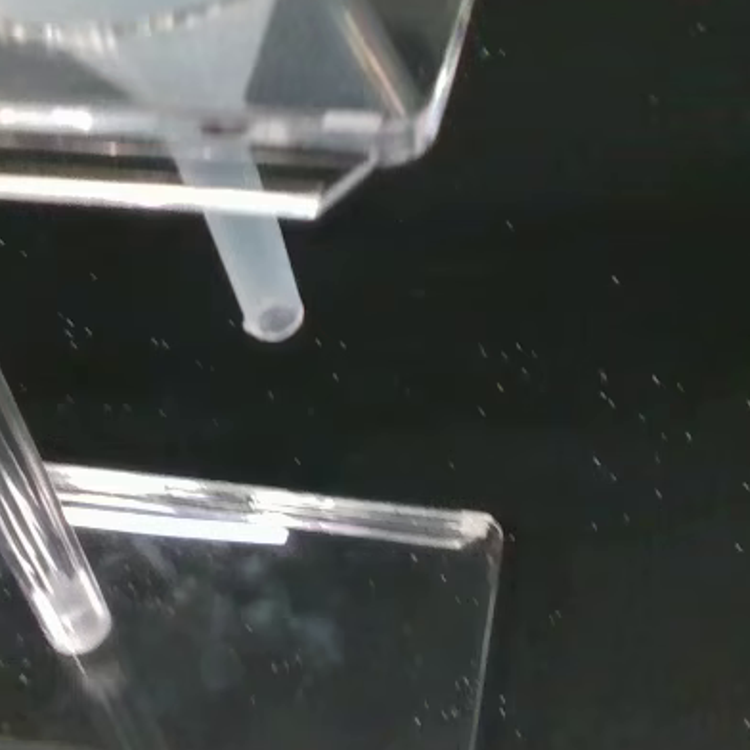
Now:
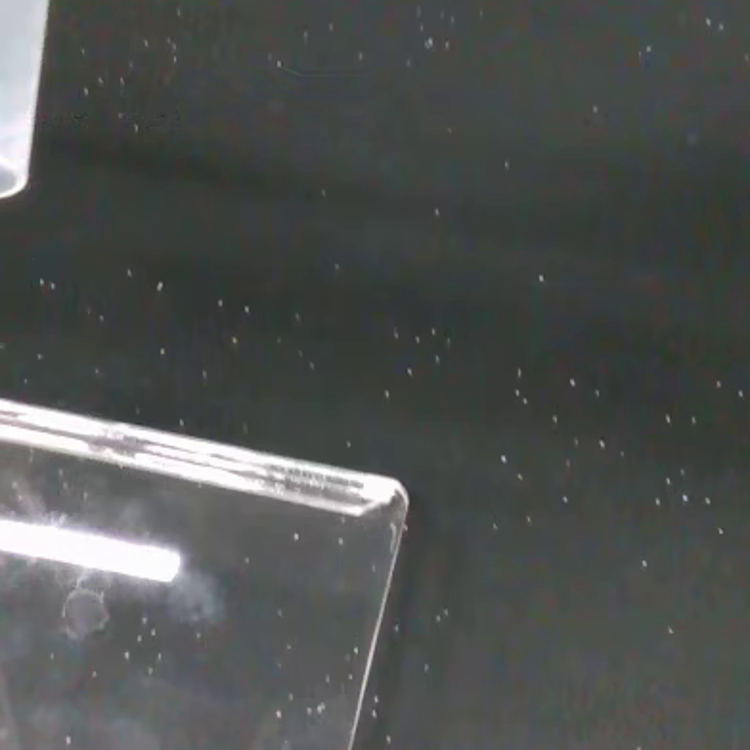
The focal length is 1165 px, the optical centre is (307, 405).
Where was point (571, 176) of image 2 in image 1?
[634, 169]
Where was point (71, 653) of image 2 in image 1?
[213, 702]
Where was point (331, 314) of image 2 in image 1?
[414, 344]
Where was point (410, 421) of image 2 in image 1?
[499, 441]
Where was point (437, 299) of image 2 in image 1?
[513, 315]
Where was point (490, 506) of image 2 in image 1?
[583, 515]
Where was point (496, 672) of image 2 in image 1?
[603, 677]
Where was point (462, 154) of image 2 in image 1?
[524, 162]
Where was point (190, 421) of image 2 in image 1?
[294, 467]
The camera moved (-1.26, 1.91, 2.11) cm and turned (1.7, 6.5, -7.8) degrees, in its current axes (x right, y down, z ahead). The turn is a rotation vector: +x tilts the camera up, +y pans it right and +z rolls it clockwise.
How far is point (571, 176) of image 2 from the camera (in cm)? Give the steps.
In image 1: (634, 169)
Lens distortion: small
Without the rotation = (634, 169) rotated by (-1.7, -6.5, 7.8) degrees = (520, 247)
Shift in y = 247 − 176 = 71 px
Pixels from centre = 247 − 405 = -158 px
Depth = (focal length × move down − pixels from centre × move ahead) ÷ shift = (1165 × 1.91 − (-158) × 2.11) ÷ 71 = (2225.15 − (-333.38)) ÷ 71 = 2558.53 ÷ 71 = 36.0 cm
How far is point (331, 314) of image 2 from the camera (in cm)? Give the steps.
In image 1: (414, 344)
Lens distortion: small
Without the rotation = (414, 344) rotated by (-1.7, -6.5, 7.8) degrees = (287, 385)
Shift in y = 385 − 314 = 71 px
Pixels from centre = 385 − 405 = -20 px
Depth = (focal length × move down − pixels from centre × move ahead) ÷ shift = (1165 × 1.91 − (-20) × 2.11) ÷ 71 = (2225.15 − (-42.2)) ÷ 71 = 2267.35 ÷ 71 = 31.9 cm
